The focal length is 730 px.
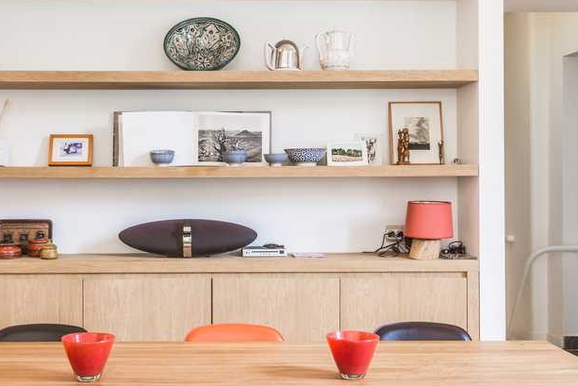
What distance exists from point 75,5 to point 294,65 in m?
1.23

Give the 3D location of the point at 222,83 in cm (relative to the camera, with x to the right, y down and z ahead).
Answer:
(-33, -55, 366)

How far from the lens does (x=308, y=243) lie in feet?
13.3

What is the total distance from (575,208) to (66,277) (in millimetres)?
3899

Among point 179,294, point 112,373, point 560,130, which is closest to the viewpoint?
point 112,373

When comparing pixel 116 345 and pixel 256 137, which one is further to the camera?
pixel 256 137

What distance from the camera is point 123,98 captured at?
3.91 meters

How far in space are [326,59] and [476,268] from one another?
128 cm

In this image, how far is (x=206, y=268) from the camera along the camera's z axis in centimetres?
360

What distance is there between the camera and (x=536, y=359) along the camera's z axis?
7.86ft

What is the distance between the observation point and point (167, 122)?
3833 millimetres

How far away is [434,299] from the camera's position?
3.71 metres

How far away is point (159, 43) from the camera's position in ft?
12.8

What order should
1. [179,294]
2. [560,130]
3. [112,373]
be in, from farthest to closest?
[560,130] → [179,294] → [112,373]

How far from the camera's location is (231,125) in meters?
3.93

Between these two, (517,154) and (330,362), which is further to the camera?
(517,154)

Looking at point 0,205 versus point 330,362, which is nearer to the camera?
point 330,362

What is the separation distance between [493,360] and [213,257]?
1.79 m

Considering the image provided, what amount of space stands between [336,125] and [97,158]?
1315 mm

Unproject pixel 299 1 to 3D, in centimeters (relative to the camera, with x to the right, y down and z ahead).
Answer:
(5, -104, 399)

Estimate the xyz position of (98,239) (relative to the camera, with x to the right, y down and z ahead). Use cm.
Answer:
(-104, 25, 392)

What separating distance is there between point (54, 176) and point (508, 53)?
3953 mm

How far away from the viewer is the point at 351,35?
381cm
